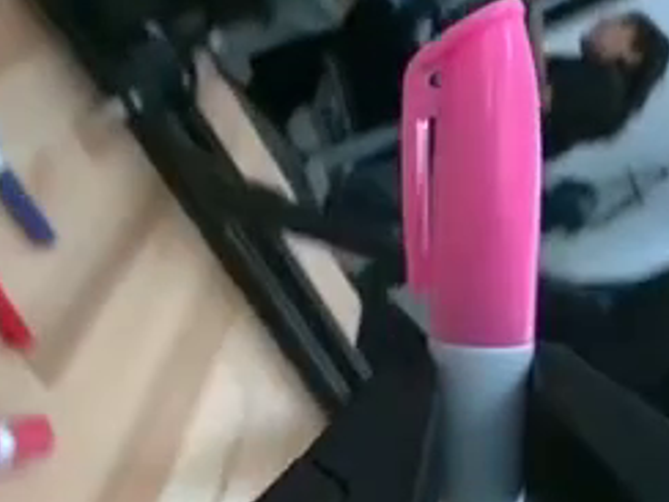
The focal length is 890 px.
camera to the surface at (x=461, y=481) distance pls
(Unit: m) Round it. Format: JSON Answer: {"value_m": 0.09}
Can you tell how far the pink-capped marker at (x=475, y=171) is from the camera? (Unit: m) Round it. Format: JSON Answer: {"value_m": 0.10}
I'd like the distance from the camera to the surface at (x=415, y=462). (Unit: m) Round it. Format: JSON Answer: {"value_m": 0.07}
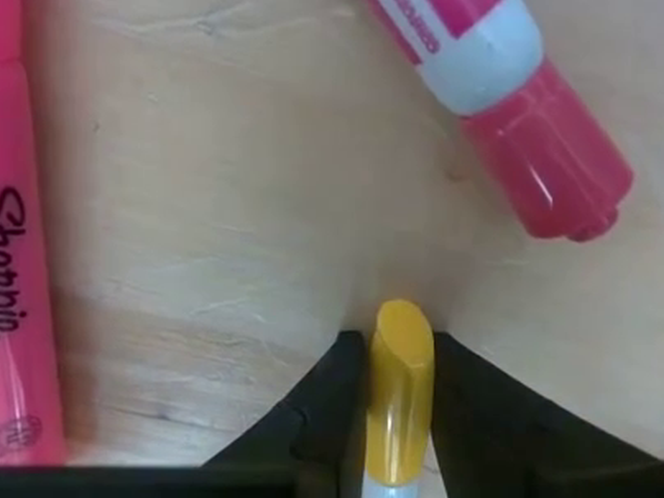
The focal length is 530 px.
camera to the yellow-capped marker at (x=395, y=364) distance pls
(Unit: m) Round it. Format: JSON Answer: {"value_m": 0.09}
Can you tell how far the surface at (x=656, y=171) is from the camera? (Unit: m) Round it. Format: JSON Answer: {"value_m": 0.09}
I'd like the distance from the camera to the surface at (x=137, y=355). (Unit: m) Round it. Format: JSON Answer: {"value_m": 0.11}
